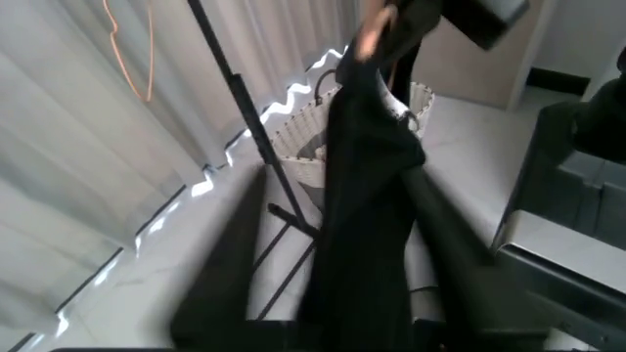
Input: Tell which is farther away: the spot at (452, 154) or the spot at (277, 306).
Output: the spot at (452, 154)
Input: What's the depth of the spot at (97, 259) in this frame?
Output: 1.34m
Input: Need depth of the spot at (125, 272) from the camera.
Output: 1.33m
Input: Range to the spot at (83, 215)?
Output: 1.20m
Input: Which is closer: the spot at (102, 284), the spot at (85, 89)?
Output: the spot at (85, 89)
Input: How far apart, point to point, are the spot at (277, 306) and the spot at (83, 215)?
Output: 0.81m
